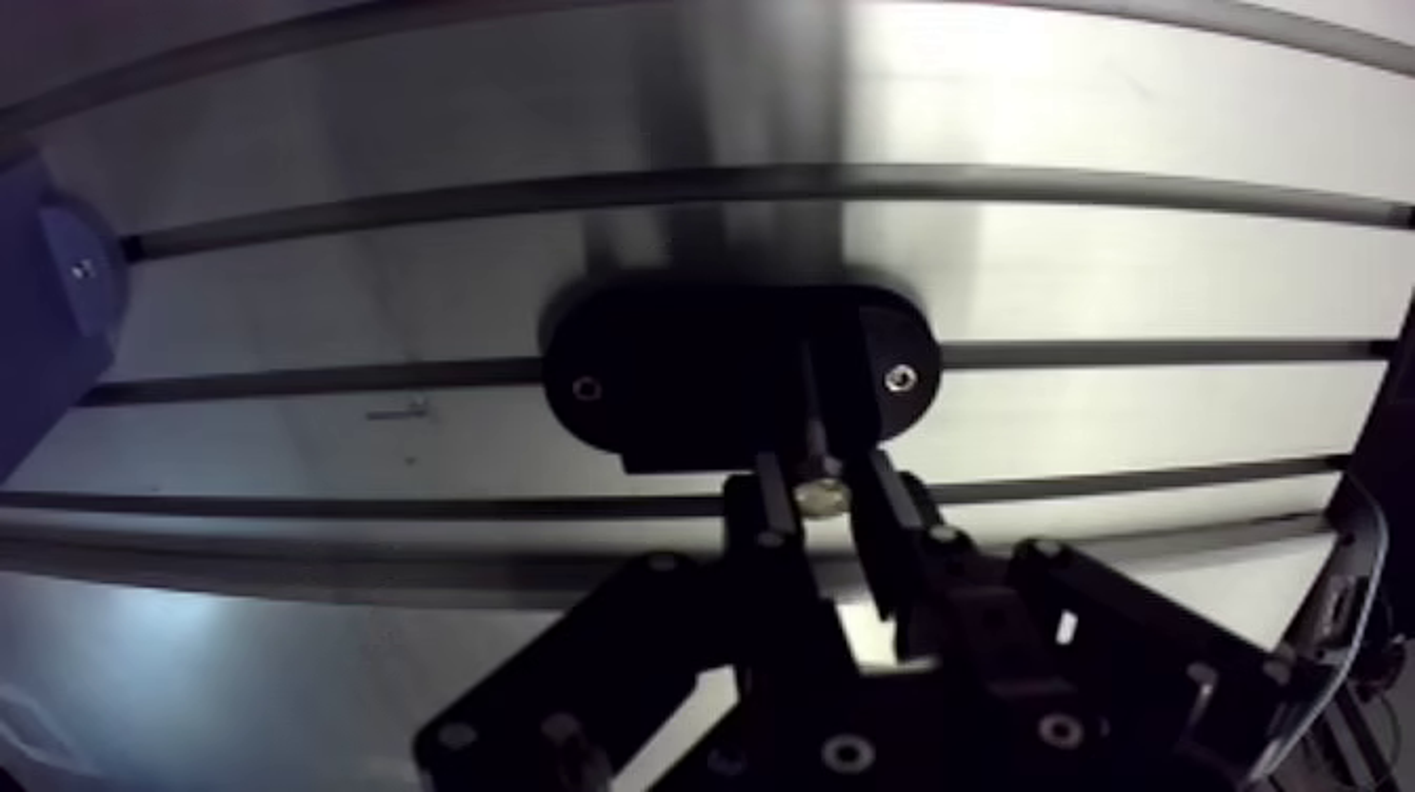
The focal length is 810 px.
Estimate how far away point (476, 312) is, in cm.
20.9
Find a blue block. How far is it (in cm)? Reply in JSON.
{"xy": [45, 295], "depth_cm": 18.5}
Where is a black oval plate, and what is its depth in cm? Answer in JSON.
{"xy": [674, 380], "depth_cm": 20.5}
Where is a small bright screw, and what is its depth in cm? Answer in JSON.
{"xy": [586, 386], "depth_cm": 20.8}
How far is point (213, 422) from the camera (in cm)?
23.3
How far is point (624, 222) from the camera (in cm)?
19.4
